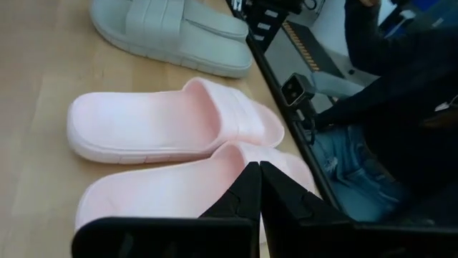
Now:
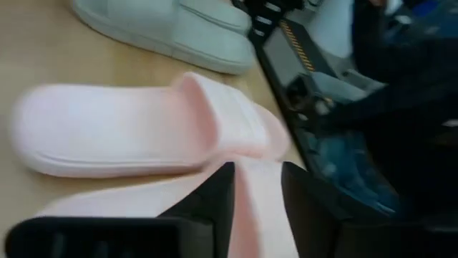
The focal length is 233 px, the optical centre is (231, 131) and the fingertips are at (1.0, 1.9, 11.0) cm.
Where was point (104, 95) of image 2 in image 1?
[130, 99]
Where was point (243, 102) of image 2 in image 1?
[244, 101]
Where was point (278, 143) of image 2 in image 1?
[275, 134]
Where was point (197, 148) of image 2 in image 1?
[205, 138]
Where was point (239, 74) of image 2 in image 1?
[240, 77]
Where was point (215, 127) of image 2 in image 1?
[219, 120]
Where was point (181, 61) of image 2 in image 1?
[189, 69]
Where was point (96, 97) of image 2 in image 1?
[124, 100]
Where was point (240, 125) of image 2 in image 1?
[239, 118]
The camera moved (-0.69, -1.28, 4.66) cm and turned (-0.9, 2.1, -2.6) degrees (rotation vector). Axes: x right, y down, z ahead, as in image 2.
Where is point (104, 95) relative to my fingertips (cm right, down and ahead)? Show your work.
Same point in image 1: (130, 99)
Lens distortion: small
Corrected for the turn = (130, 99) rotated by (0.9, -2.1, 2.6) degrees = (121, 90)
Disparity in x = 121 - 104 = 17 px
Pixels from centre = 121 - 231 = -110 px
Depth = (focal length × move right - pixels from centre × move ahead) / disparity = (233 × (-0.69) - (-110) × 4.66) / 17 = (-160.77 - (-512.6)) / 17 = 351.83 / 17 = 20.7 cm
Right of the camera = (x - centre x) × depth / focal length = (104 - 231) × 20.7 / 233 = -11.3 cm
Down from the camera = (y - centre y) × depth / focal length = (95 - 131) × 20.7 / 233 = -3.2 cm
From the fingertips = (right, down, depth) - fingertips = (-11.3, -3.2, 20.7) - (1.0, 1.9, 11.0) = (-12.3, -5.1, 9.7) cm
Between the fingers? no
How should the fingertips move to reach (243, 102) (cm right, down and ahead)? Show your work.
Same point in image 1: (244, 101)
Lens distortion: small
Corrected for the turn = (244, 101) rotated by (0.9, -2.1, 2.6) degrees = (237, 98)
Disparity in x = 237 - 243 = -6 px, too small to triangulate
Depth ≈ 25.6 cm
Right of the camera = (x - centre x) × depth / focal length = (243 - 231) × 25.6 / 233 = 1.3 cm
Down from the camera = (y - centre y) × depth / focal length = (102 - 131) × 25.6 / 233 = -3.2 cm
From the fingertips = (right, down, depth) - fingertips = (1.3, -3.2, 25.6) - (1.0, 1.9, 11.0) = (0.3, -5.1, 14.6) cm
Between the fingers? no
